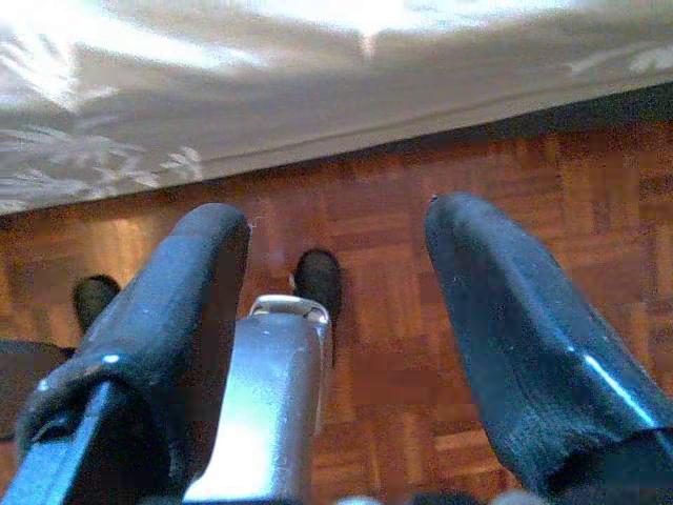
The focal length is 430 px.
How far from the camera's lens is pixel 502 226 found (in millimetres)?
75

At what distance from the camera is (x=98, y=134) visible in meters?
0.298

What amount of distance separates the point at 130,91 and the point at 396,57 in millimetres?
175

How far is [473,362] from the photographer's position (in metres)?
0.075

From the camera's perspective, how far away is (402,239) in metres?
0.686

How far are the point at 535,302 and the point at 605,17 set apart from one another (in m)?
0.322

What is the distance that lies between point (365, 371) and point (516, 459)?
0.667 meters

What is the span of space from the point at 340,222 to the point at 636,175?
500 millimetres

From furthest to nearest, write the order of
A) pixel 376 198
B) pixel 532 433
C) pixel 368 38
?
pixel 376 198
pixel 368 38
pixel 532 433

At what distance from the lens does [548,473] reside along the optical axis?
0.193ft

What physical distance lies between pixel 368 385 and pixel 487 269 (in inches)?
26.71

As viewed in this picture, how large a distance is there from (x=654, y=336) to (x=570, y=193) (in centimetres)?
29.4

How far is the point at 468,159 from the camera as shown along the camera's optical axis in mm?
678

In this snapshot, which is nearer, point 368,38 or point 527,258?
point 527,258

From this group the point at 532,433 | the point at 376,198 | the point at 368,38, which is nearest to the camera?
the point at 532,433

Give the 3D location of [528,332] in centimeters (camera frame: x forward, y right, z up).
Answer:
(6.0, 2.7, -1.2)

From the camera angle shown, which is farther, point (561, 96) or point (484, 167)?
point (484, 167)

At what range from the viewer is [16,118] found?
273 mm

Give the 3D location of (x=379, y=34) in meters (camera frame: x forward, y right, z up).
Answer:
(0.266, 0.027, 0.135)

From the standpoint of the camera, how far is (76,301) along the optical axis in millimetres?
655

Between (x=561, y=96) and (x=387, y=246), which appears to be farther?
(x=387, y=246)

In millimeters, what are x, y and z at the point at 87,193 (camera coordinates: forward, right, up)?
(432, -256, 56)

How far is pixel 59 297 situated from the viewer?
0.660 metres
